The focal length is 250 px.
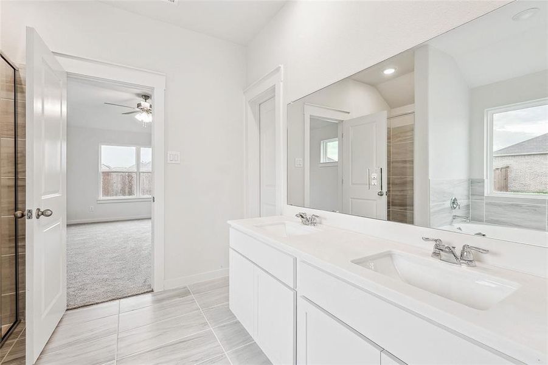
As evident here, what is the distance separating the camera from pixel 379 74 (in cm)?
140

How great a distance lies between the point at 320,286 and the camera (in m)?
1.05

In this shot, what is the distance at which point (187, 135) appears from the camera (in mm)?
2631

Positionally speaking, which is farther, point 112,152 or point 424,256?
point 112,152

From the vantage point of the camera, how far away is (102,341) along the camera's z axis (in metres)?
1.72

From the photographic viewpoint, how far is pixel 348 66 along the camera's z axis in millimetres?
1605

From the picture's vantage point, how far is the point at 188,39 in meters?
2.63

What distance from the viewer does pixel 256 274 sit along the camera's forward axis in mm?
1557

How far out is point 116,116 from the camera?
18.4ft

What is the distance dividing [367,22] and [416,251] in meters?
1.31

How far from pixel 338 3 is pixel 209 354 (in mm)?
2454

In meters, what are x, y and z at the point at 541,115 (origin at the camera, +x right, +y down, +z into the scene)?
(0.93, -0.23, 0.85)

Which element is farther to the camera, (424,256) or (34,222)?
(34,222)

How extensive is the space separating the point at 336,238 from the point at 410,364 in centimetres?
72

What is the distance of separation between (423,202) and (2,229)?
9.05 feet

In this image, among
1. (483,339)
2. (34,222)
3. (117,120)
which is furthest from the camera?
(117,120)

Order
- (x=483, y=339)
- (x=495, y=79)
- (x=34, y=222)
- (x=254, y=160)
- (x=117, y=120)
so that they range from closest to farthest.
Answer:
(x=483, y=339) < (x=495, y=79) < (x=34, y=222) < (x=254, y=160) < (x=117, y=120)

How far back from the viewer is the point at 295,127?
2.13 metres

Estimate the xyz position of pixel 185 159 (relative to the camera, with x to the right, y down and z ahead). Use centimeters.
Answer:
(-94, -24, 262)

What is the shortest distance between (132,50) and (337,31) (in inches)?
75.9

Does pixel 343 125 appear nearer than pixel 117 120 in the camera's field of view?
Yes

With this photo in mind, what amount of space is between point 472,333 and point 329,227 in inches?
45.9

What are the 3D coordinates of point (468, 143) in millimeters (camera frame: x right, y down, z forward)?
(823, -163, 1042)
